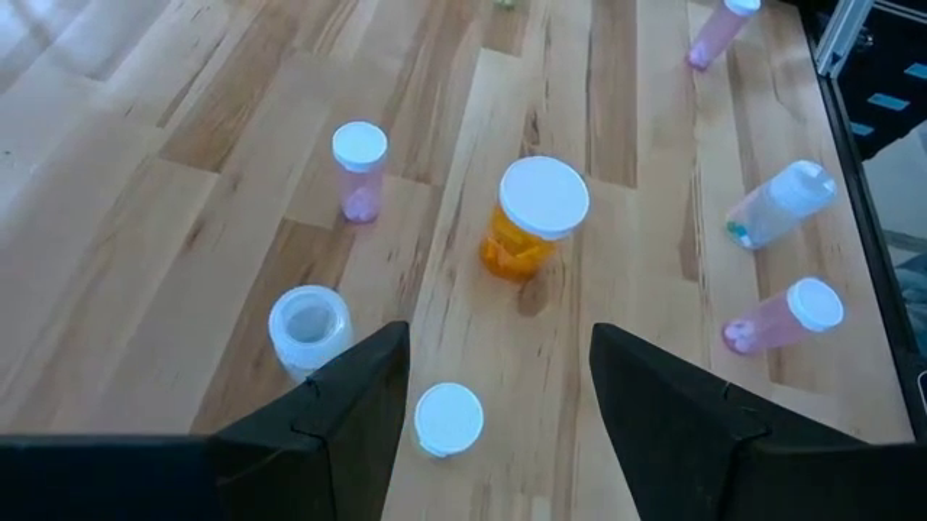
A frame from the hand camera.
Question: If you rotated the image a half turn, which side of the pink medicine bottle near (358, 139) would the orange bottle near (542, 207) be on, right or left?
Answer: Left.

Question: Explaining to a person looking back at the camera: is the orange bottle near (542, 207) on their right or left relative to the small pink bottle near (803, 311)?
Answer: Right.

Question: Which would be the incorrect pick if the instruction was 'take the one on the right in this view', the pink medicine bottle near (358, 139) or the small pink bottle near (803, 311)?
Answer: The pink medicine bottle.

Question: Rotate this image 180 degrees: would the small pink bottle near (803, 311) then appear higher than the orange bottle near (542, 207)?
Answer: Yes.

